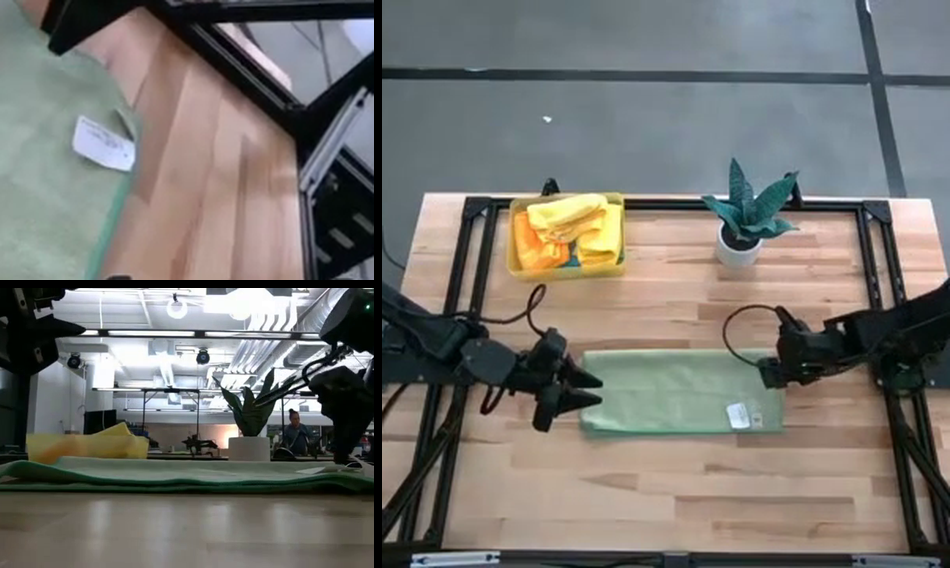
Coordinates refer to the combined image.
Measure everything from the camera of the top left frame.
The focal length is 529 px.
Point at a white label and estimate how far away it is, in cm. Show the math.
Location: (105, 144)
Edge pixels: (73, 131), (134, 161)
Apparent size = sqrt((134 - 73)**2 + (161 - 131)**2) = 68 px
Actual size ~ 5.6 cm
Depth = focal length * actual size / apparent size = 529 * 5.6 / 68 = 43.6 cm
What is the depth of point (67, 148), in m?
0.394
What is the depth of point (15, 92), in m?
0.391
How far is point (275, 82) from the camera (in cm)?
73.1
